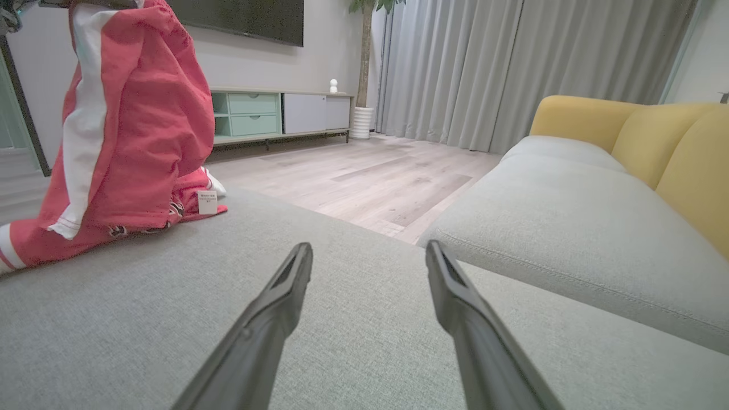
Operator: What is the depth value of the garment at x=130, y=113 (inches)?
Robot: 11.4 in
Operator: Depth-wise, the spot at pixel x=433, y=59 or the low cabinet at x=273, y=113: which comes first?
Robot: The low cabinet at x=273, y=113
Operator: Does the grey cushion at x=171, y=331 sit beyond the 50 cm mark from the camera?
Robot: Nope
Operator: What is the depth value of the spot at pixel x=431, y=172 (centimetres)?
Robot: 225.5 cm
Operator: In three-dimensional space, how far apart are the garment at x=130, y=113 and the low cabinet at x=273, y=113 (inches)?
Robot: 83.8 in
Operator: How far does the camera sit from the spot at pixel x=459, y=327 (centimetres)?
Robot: 7.6 cm
